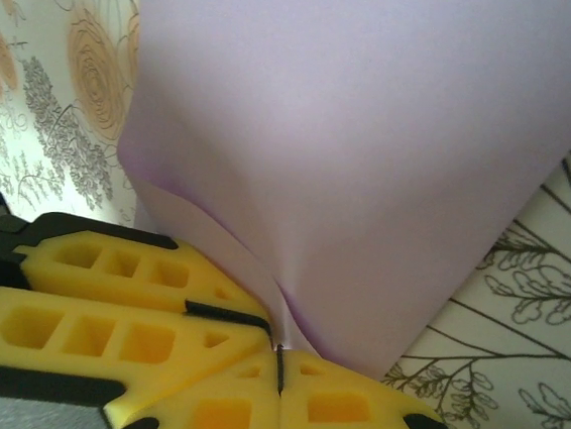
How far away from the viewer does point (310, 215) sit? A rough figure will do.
3 inches
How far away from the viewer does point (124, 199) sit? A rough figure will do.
6 inches
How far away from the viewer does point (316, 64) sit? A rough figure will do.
3 inches
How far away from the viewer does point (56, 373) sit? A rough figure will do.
3 inches
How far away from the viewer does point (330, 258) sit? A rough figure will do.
3 inches
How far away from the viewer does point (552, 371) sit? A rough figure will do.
2 inches
